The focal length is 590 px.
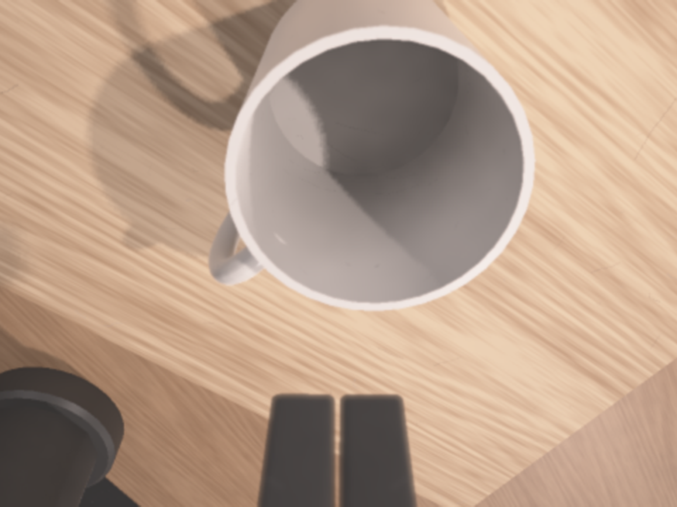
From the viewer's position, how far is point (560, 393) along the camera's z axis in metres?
0.363

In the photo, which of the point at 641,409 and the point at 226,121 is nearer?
the point at 226,121

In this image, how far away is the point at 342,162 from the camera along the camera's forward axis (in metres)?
0.278

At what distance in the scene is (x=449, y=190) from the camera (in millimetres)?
232

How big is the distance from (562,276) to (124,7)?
248mm

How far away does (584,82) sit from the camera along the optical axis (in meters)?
0.263

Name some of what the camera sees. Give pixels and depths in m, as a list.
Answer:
- mug (373, 158): 0.277 m

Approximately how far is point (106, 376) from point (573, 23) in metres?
0.311

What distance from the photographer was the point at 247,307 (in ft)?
1.071

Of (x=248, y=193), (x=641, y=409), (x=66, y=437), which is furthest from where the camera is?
(x=641, y=409)

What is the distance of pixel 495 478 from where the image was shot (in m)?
0.404

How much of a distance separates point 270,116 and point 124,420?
0.750 ft

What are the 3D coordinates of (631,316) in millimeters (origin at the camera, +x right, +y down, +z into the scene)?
(164, 35, 332)

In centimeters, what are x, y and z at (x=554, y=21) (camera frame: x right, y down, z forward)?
(9.1, -9.8, 25.0)

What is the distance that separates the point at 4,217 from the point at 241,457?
20.8 centimetres

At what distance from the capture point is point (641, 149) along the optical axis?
0.280 metres

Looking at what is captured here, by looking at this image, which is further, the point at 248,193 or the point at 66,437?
the point at 66,437

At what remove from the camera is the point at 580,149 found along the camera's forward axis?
0.280 meters
